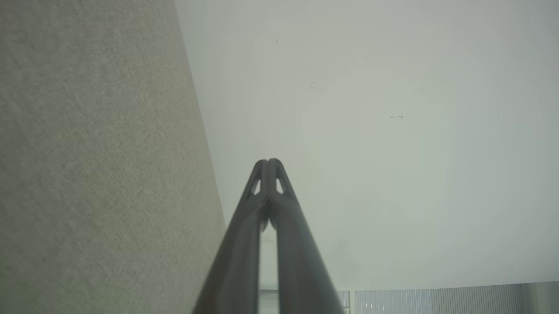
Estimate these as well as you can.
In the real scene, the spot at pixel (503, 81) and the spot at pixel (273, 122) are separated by 624mm, point to point.
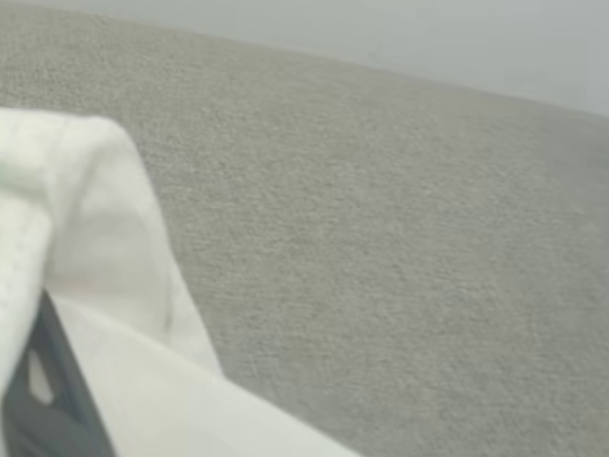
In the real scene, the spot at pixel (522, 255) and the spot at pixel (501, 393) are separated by 87mm, point to point.
